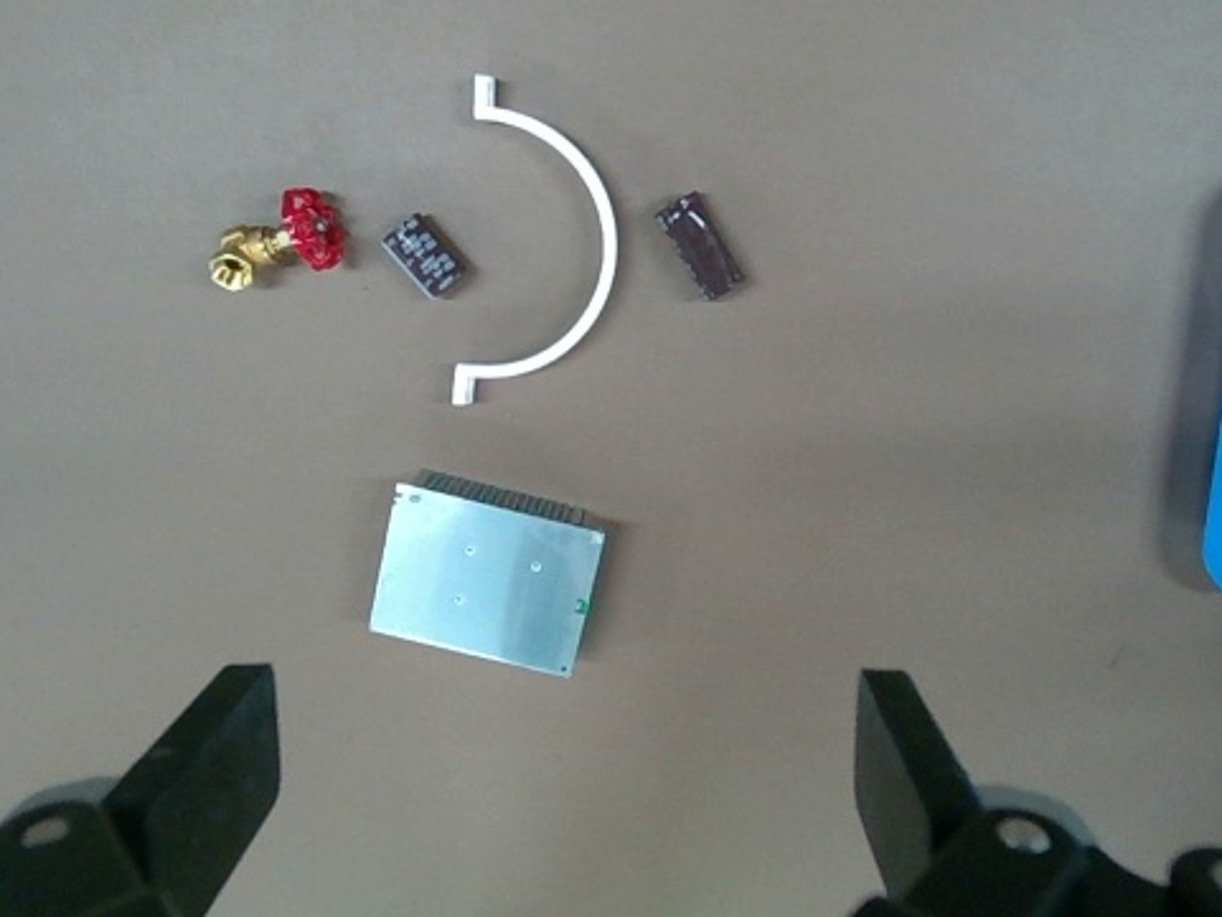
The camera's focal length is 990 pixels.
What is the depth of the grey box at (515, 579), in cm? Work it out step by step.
True span: about 12.9 cm
Endpoints: (384, 547), (589, 597)
Span in the image = sqrt((589 - 384)^2 + (597 - 547)^2) = 211 px
Depth = focal length * true span / span in the image = 990 * 12.9 / 211 = 60.5 cm
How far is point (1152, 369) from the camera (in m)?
0.612
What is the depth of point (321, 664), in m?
0.656
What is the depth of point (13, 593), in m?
0.653
